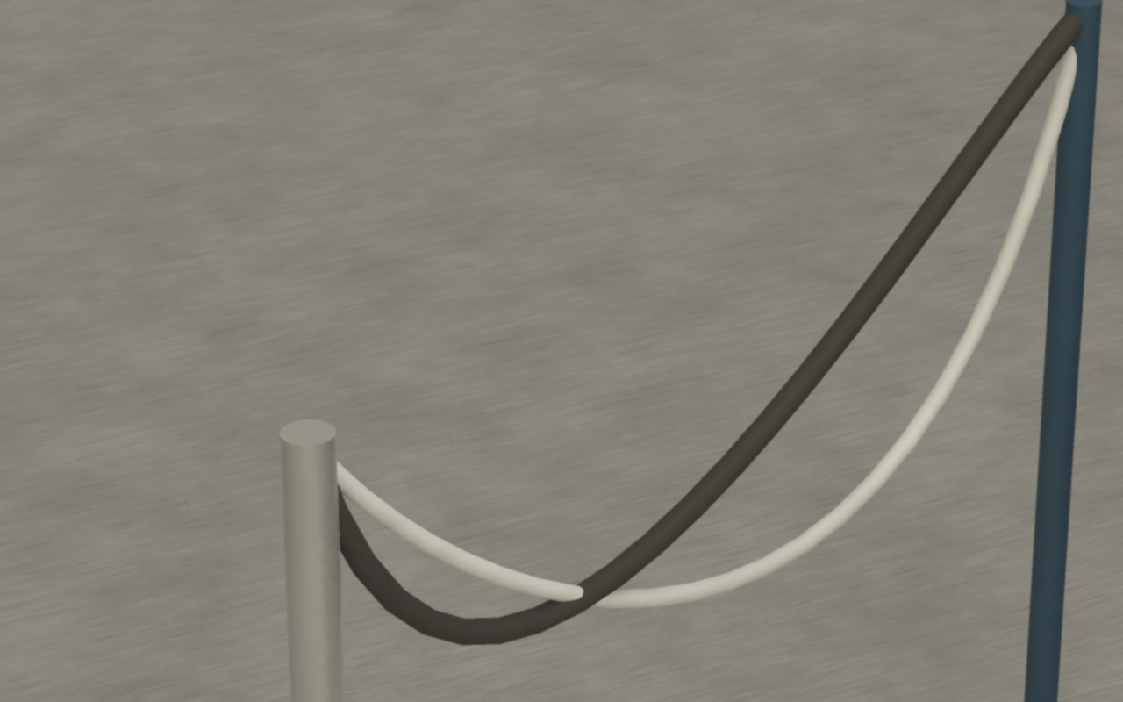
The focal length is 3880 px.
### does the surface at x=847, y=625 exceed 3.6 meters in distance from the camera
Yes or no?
no

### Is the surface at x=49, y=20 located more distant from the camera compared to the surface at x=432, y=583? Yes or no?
yes

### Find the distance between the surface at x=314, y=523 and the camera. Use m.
1.34 meters

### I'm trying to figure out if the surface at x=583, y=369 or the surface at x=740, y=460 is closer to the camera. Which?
the surface at x=740, y=460

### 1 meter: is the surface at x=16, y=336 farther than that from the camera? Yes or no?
yes

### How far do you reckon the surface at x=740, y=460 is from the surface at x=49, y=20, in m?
1.28 meters

